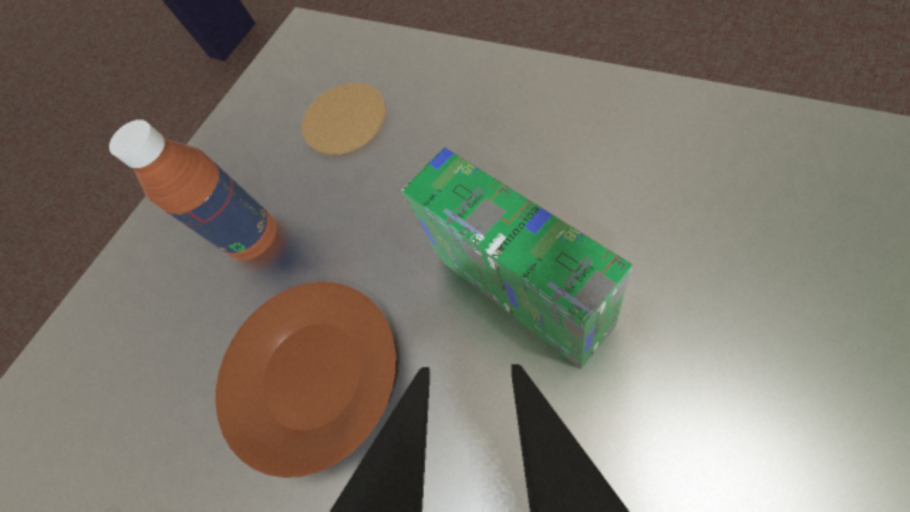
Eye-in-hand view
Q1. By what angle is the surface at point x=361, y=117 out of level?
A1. 0 degrees

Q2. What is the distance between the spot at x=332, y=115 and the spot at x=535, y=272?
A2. 32 cm

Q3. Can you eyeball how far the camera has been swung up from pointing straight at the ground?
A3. 29 degrees

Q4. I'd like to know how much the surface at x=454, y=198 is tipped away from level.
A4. 0 degrees

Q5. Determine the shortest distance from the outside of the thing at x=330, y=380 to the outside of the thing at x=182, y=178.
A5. 6 cm

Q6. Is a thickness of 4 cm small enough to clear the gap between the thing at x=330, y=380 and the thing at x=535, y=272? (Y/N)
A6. Y

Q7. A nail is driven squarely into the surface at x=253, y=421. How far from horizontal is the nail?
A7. 66 degrees

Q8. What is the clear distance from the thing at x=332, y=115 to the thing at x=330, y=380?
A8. 14 cm

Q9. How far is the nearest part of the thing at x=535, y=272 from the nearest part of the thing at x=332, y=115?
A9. 14 cm

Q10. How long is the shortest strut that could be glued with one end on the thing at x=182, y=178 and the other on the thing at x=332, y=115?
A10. 8 cm

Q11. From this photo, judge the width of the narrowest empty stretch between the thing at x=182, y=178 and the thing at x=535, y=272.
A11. 16 cm

